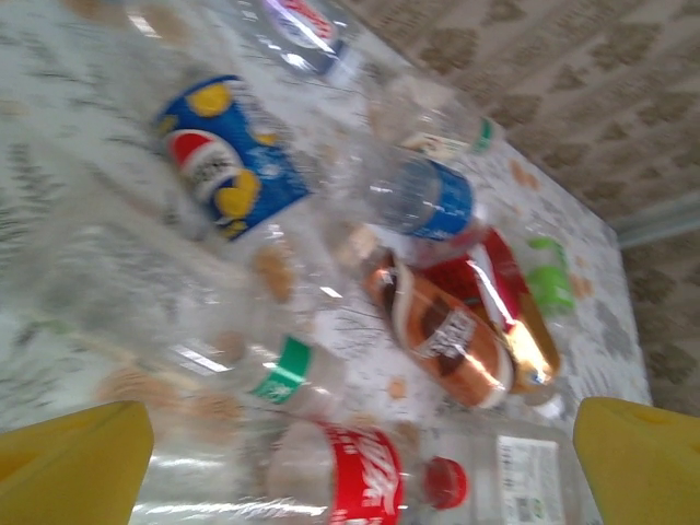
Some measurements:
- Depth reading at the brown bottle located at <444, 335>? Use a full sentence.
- Judging by eye, the brown bottle located at <444, 335> is 298 mm from the camera.
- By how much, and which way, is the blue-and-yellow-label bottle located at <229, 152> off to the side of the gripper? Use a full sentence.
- The off-center distance of the blue-and-yellow-label bottle located at <229, 152> from the gripper centerline is 67 mm to the left.
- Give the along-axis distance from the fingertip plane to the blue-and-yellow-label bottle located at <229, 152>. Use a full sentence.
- Depth-wise, along the approach, the blue-and-yellow-label bottle located at <229, 152> lies in front of the fingers by 155 mm.
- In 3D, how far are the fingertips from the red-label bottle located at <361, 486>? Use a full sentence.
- The straight-line distance between the gripper tips and the red-label bottle located at <361, 486> is 133 mm.
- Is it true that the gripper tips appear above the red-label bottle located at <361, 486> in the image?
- Yes.
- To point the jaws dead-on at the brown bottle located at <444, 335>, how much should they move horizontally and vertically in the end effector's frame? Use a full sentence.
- To center the brown bottle located at <444, 335> on the tool axis, the gripper moves 61 mm to the right and 103 mm down.
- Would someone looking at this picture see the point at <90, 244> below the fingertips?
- No.
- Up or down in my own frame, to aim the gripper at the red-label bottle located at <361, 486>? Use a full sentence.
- In the tool frame, the vertical direction toward the red-label bottle located at <361, 486> is down.
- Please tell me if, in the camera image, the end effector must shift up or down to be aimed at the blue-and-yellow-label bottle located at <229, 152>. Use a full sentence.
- Judging by the wrist camera, the tool tip reaches alignment with the blue-and-yellow-label bottle located at <229, 152> by moving up.
